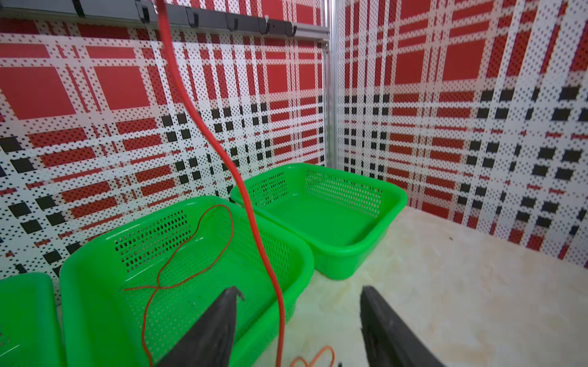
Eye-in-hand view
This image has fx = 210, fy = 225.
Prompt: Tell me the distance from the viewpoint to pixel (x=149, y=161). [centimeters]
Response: I'd estimate 46.4 centimeters.

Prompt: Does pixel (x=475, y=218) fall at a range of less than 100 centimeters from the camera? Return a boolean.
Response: True

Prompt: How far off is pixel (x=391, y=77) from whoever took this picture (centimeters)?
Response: It's about 57.4 centimeters away.

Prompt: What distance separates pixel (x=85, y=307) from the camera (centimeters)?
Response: I'd estimate 26.5 centimeters.

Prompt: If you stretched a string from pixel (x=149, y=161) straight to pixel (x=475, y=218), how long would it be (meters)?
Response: Roughly 0.797 meters.

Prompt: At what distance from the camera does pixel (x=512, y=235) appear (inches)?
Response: 18.8 inches from the camera.

